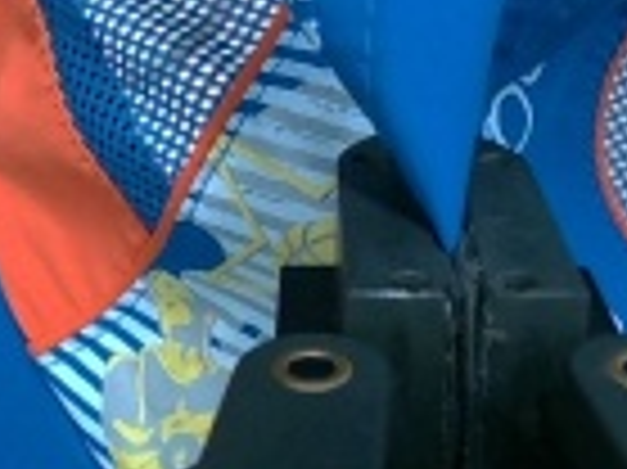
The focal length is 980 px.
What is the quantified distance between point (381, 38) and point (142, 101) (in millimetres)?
54

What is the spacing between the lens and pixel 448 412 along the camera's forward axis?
83 mm

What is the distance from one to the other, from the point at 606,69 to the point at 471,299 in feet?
0.220

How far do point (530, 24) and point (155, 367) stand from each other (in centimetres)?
7.3

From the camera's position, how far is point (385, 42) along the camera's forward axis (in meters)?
0.092

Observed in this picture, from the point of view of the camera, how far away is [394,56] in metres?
0.092

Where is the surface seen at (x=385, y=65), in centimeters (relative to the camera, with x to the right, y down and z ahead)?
(0.7, -1.6, 9.2)

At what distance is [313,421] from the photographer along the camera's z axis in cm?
6.7

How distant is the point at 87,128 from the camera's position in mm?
141

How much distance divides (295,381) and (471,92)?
3.7cm

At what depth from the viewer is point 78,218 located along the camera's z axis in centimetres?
14.9

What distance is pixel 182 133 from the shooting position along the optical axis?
0.136 m

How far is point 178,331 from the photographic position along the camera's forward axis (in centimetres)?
14.6

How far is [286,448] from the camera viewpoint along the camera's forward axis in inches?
2.53

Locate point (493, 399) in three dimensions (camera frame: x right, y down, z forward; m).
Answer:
(0.015, 0.013, 0.081)

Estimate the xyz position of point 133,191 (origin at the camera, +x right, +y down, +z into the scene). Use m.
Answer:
(-0.026, -0.006, 0.143)
